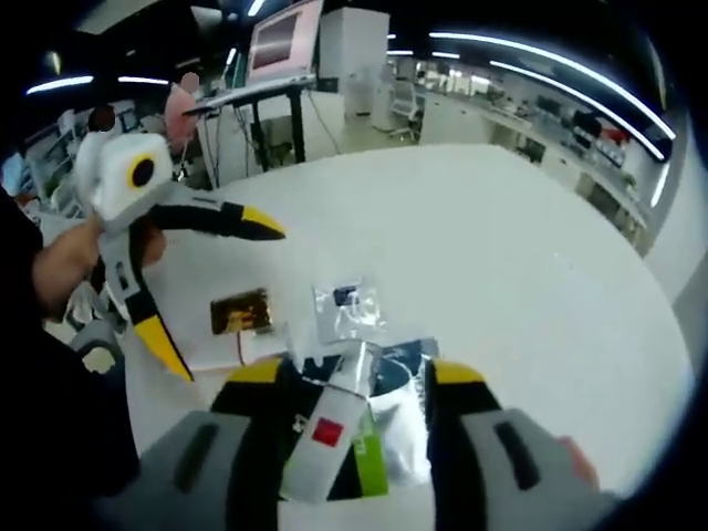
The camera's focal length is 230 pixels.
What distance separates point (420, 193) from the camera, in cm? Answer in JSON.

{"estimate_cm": 39.3}

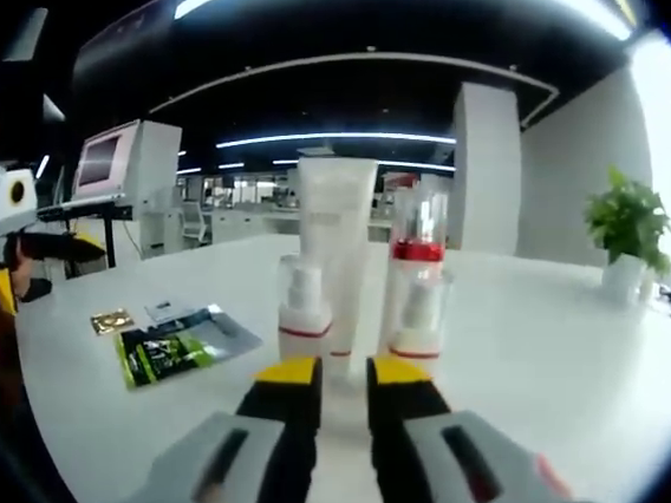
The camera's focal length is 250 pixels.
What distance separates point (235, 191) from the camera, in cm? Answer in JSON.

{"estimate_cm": 480.6}

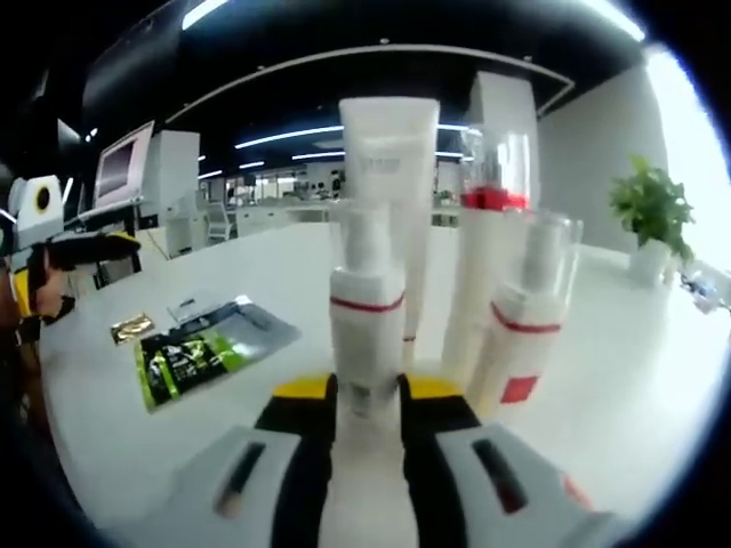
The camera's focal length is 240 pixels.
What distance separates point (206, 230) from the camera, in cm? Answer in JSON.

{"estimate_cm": 289.8}

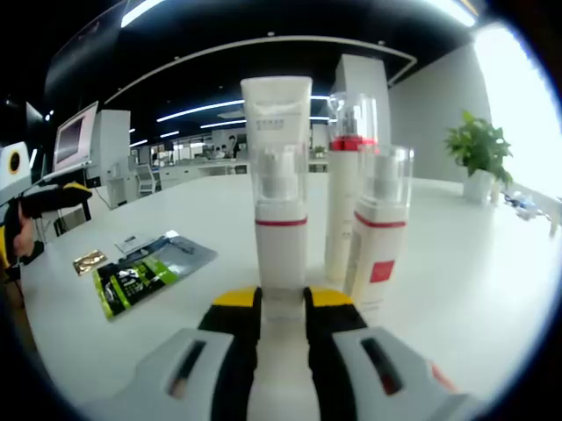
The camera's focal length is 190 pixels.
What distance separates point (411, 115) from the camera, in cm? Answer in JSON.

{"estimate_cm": 215.7}

